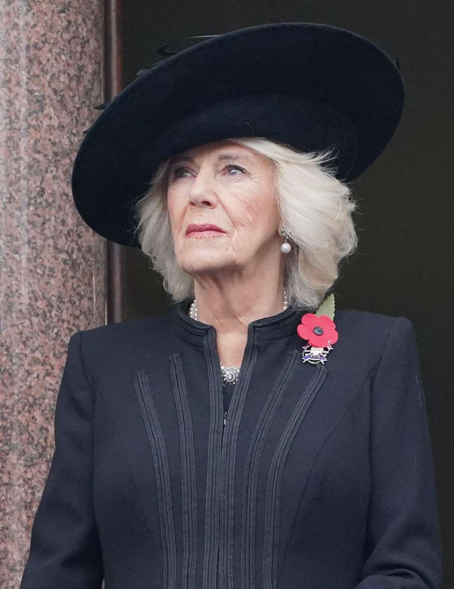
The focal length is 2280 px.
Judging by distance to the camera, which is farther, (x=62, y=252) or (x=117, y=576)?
(x=62, y=252)

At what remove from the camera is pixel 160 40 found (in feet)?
27.3

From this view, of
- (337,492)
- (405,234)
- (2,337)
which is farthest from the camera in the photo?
(405,234)

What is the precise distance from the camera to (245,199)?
18.9 ft

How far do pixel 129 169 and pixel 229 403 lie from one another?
0.85 meters

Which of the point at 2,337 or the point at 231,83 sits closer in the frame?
the point at 231,83

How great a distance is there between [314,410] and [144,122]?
35.2 inches

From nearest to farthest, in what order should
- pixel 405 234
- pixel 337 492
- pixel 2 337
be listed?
1. pixel 337 492
2. pixel 2 337
3. pixel 405 234

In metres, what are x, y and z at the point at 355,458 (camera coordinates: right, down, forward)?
(0.30, 0.39, 5.38)

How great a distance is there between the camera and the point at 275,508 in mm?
5309

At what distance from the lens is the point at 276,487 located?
5.33 m

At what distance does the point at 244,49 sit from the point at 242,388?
843 millimetres

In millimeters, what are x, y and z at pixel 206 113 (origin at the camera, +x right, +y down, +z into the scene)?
(-52, -454, 5711)

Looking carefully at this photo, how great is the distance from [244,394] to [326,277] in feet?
1.88

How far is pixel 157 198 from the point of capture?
6.29 m

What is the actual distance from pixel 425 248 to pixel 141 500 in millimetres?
2830

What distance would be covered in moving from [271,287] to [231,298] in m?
0.14

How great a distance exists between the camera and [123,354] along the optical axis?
19.9 feet

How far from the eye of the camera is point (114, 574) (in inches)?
221

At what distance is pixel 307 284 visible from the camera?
6.00 meters

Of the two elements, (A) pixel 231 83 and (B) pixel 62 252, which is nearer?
(A) pixel 231 83

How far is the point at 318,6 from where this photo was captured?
8.14 metres

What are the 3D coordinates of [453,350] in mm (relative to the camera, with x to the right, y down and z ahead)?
(790, 194, 7941)
